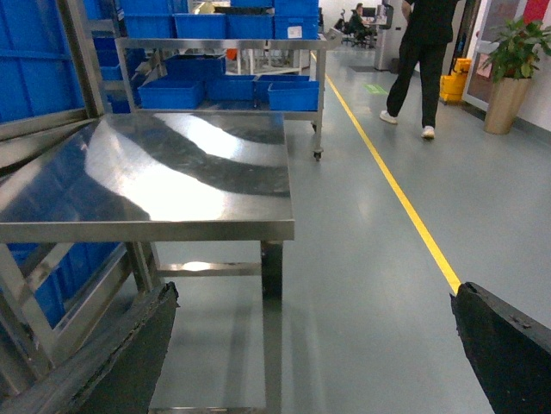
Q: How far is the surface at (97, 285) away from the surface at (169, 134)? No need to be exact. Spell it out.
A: Fifty-eight centimetres.
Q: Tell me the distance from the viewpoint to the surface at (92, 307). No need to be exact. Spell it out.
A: One hundred eight centimetres.
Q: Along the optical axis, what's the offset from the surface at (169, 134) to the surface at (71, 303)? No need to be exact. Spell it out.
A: Fourteen centimetres.
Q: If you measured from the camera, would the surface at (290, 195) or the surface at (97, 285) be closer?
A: The surface at (290, 195).
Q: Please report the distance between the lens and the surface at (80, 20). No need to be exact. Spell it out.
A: Ninety-one centimetres.
